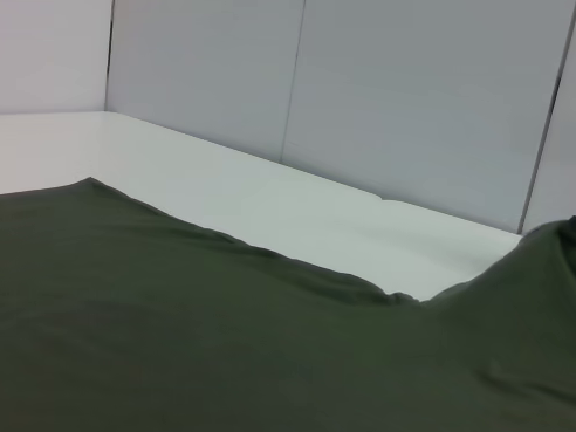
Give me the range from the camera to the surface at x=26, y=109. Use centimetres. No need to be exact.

115 centimetres

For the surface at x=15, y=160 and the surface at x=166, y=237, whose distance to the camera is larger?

the surface at x=15, y=160

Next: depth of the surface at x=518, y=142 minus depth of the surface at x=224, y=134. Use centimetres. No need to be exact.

-24 centimetres

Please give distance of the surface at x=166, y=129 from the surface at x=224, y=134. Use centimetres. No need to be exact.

12 centimetres

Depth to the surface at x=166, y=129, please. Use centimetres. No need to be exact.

121 centimetres

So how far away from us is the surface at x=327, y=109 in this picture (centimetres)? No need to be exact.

105 centimetres

